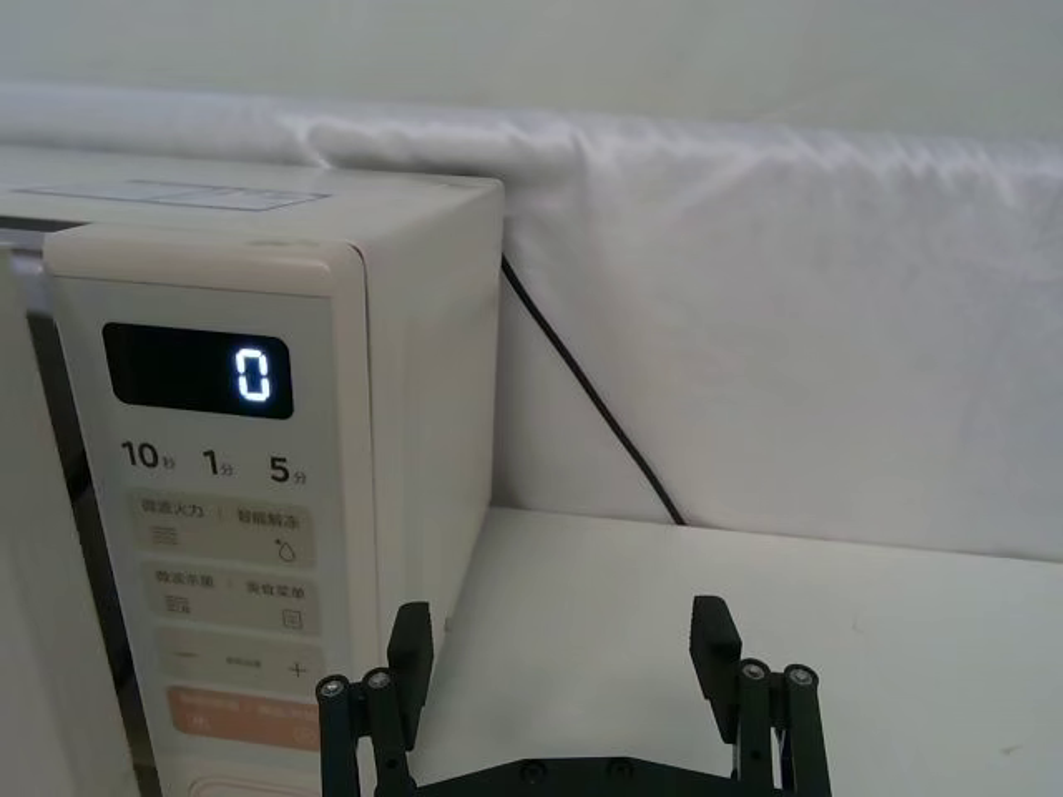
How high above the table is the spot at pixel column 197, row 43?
34.3 centimeters

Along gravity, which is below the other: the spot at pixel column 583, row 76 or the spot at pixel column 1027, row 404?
the spot at pixel column 1027, row 404

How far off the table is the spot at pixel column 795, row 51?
35.6 centimeters

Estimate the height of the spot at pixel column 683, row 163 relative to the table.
27.4 centimeters

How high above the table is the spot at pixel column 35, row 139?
26.7 centimeters

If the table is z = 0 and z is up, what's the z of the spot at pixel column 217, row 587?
14.8 centimeters

